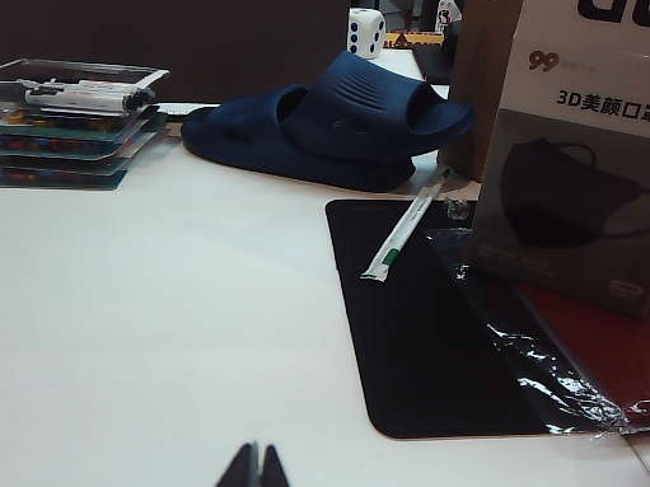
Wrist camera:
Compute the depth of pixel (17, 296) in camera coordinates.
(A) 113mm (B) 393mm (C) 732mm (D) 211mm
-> (B) 393mm
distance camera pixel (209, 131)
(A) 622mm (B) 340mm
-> (A) 622mm
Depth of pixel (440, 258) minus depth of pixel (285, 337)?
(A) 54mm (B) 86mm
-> (B) 86mm
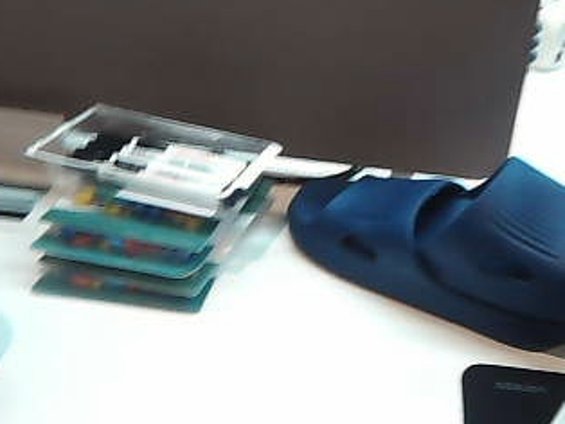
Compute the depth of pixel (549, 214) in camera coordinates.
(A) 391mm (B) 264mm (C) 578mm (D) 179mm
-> (C) 578mm
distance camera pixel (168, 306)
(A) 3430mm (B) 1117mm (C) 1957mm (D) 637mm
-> (D) 637mm
